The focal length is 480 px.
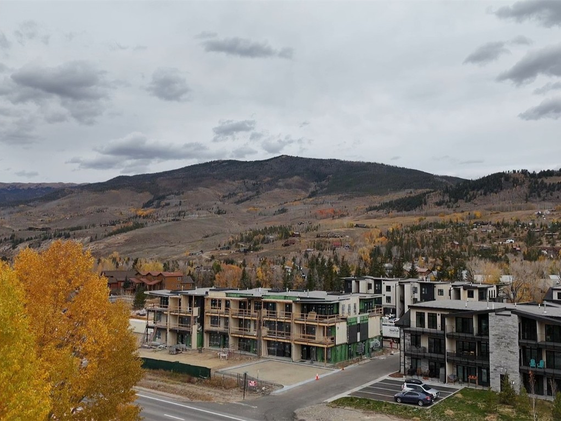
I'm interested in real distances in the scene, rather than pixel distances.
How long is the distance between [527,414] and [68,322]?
34.3 m

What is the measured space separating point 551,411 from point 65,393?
1409 inches

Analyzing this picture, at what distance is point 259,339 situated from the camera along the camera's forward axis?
64235mm

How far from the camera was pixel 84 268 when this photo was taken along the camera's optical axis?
31145 mm

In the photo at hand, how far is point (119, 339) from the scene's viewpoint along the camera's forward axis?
28.4 m

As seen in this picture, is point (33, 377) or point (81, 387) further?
point (81, 387)

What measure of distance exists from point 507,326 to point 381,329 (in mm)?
27245

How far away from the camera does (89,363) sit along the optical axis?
88.2 ft

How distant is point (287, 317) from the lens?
62.7 meters

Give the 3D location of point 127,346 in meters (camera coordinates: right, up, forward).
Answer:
(-8.84, -7.92, 28.80)

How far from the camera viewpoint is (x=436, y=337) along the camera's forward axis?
49.9 metres

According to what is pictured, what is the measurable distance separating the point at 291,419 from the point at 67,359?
22.1m

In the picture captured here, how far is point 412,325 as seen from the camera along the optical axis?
51.9 m

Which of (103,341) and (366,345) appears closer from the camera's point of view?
(103,341)

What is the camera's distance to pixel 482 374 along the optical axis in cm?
4624

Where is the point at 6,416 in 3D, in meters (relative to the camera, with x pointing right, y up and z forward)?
(-8.25, -6.23, 15.26)

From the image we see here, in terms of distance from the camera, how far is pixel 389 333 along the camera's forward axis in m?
73.1

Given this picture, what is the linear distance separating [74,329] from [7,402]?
44.2 feet

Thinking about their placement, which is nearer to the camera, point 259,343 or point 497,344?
point 497,344

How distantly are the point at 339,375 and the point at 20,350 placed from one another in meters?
42.0

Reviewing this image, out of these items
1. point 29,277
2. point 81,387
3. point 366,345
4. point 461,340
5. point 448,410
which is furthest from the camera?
point 366,345

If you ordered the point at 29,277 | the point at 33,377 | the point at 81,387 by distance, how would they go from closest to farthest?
1. the point at 33,377
2. the point at 81,387
3. the point at 29,277

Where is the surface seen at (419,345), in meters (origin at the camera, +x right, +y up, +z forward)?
(15.00, -14.52, 51.30)
